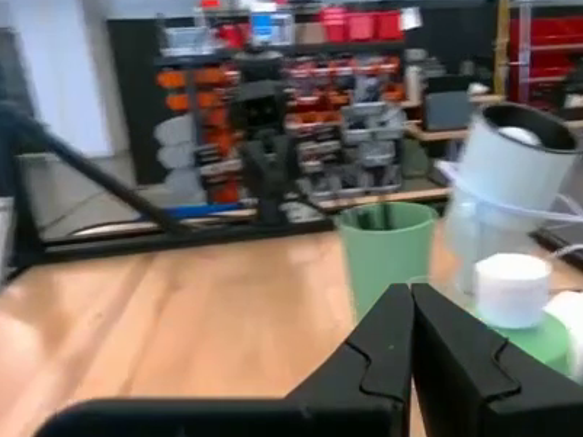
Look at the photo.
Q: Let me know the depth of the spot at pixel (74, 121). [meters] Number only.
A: 4.86
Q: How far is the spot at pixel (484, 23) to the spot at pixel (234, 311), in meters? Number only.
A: 4.92
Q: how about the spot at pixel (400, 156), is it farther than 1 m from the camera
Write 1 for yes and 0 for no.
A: 1
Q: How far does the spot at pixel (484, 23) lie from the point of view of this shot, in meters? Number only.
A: 4.53
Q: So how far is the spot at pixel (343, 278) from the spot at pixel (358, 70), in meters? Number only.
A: 1.77
